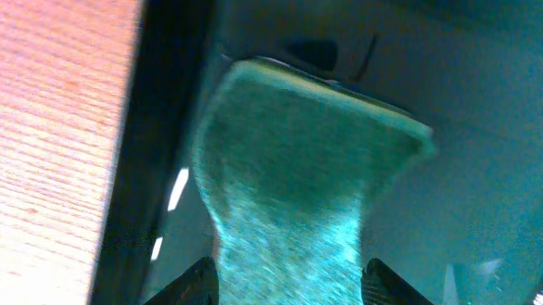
In the plane normal to the approach direction, the tool must move to align with the sponge by 5 mm right and 38 mm up.
Counting only the direction the gripper points, the sponge is ahead of the jaw tips by 13 mm.
